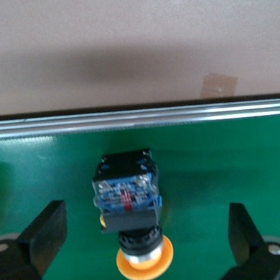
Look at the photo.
The estimated depth of the yellow button at (128,211) from the camera is 19 centimetres.
In this image, the yellow button at (128,211) sits on the gripper's left.
